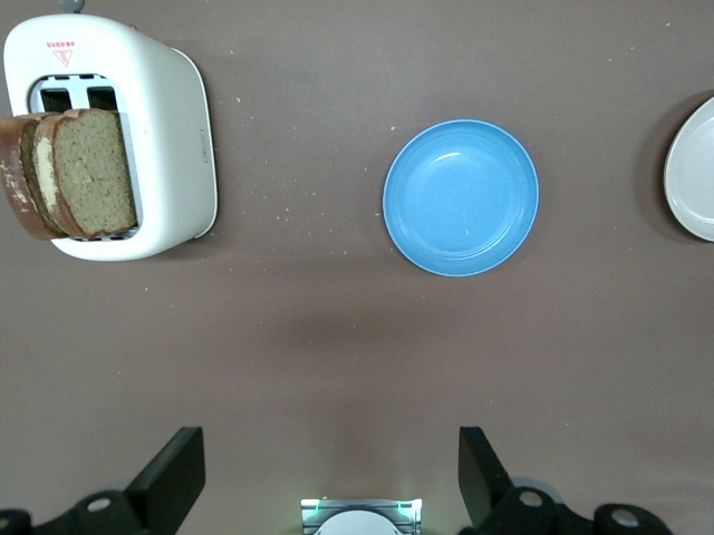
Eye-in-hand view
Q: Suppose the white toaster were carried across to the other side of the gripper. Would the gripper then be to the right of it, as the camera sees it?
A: No.
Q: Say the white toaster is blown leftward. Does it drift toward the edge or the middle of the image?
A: The edge.
